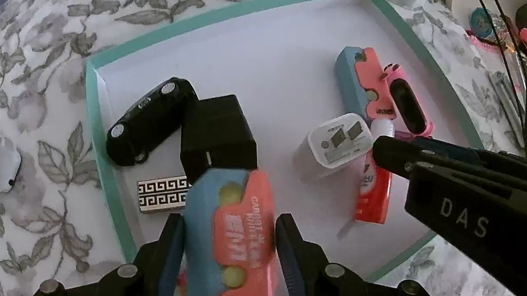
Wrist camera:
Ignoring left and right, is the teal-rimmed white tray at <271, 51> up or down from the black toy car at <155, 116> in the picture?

Up

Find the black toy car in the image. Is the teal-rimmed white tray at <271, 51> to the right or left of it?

Right

